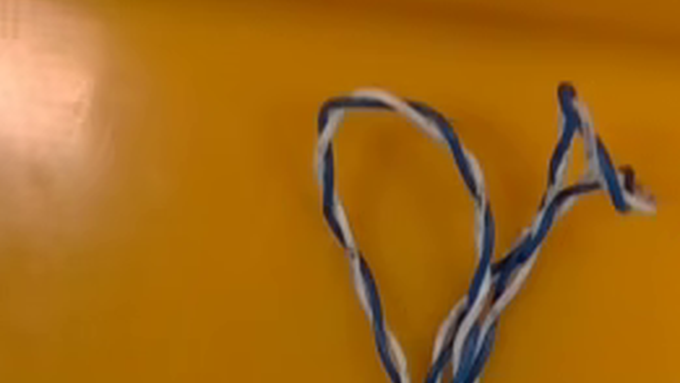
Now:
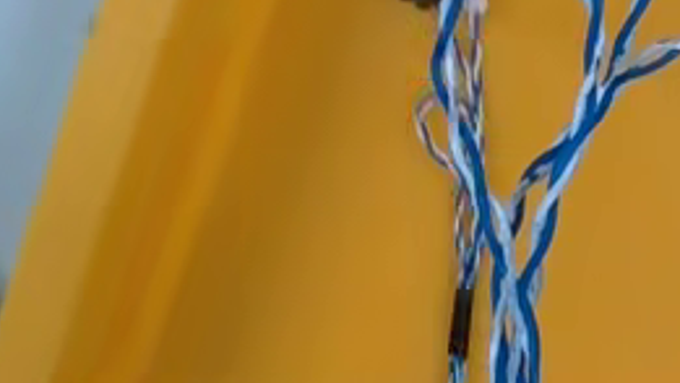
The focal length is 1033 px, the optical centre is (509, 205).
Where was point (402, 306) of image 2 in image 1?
out of view
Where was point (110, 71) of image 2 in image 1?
out of view
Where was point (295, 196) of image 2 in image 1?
out of view
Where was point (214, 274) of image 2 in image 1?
out of view
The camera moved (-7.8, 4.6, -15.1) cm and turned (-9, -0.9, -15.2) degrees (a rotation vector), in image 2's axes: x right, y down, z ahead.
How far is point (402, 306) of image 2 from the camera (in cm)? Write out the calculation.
Same point in image 1: out of view, so can't triangulate
Depth by eye ≈ 29.6 cm
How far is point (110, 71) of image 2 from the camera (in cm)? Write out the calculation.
Same point in image 1: out of view, so can't triangulate
Depth by eye ≈ 22.2 cm
